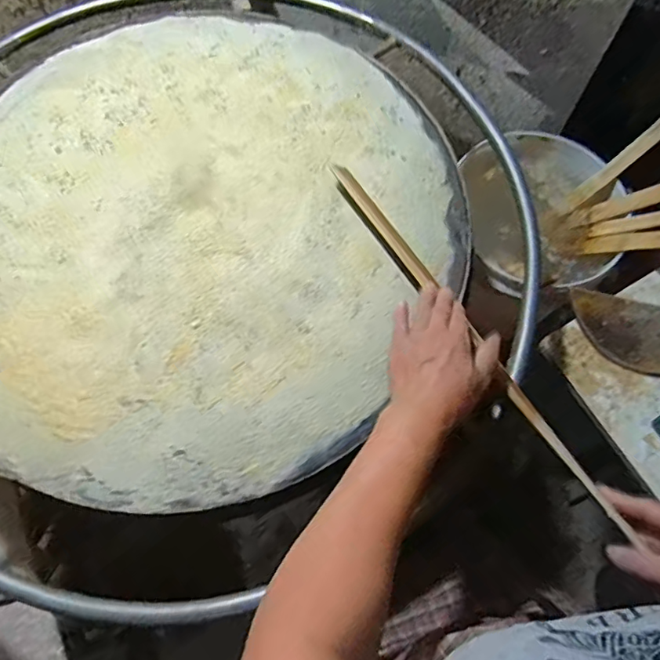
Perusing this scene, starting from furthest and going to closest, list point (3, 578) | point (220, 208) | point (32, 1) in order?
point (32, 1)
point (220, 208)
point (3, 578)

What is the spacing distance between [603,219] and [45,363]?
811 mm

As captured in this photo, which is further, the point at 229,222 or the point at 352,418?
the point at 229,222

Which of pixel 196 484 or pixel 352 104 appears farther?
pixel 352 104

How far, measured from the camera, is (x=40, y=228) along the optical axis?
60.2 cm

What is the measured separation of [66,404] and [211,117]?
37.7 cm

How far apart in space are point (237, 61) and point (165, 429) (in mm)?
483

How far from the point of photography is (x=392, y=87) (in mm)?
679

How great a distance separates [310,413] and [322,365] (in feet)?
0.167

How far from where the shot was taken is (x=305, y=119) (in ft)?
2.149

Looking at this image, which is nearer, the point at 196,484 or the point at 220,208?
the point at 196,484

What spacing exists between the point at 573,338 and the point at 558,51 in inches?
18.85

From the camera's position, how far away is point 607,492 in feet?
1.618

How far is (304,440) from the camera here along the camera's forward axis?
527 mm

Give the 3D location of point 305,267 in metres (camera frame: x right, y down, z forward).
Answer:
(-0.028, -0.070, 0.586)

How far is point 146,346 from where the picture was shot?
0.556m

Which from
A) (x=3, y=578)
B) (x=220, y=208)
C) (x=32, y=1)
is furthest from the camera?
(x=32, y=1)

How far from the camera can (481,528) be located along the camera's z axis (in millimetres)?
926

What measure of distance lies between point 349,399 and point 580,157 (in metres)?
0.599

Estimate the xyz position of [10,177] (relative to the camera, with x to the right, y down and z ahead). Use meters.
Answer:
(-0.381, -0.182, 0.625)

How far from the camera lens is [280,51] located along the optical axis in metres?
0.694

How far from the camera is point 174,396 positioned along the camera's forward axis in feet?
1.768

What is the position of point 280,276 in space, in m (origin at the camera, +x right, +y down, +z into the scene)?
(-0.055, -0.059, 0.581)
